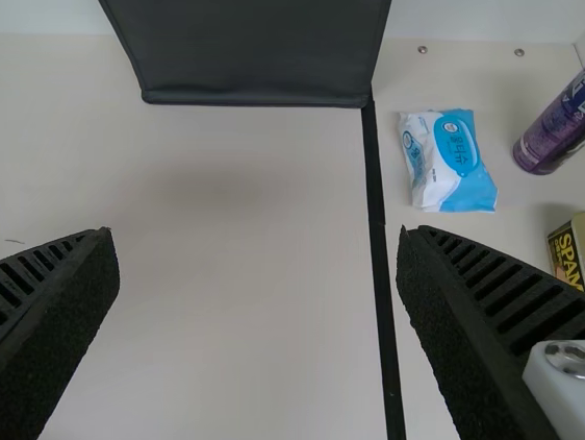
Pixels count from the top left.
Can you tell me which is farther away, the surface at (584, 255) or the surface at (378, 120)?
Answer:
The surface at (378, 120)
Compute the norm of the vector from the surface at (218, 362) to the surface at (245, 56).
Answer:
0.333 m
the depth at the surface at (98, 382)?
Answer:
0.394 m
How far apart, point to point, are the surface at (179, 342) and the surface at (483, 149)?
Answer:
0.428 m
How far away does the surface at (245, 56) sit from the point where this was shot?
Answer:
0.464 m
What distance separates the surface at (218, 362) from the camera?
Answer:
0.405 m
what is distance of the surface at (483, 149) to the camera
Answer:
0.518 m
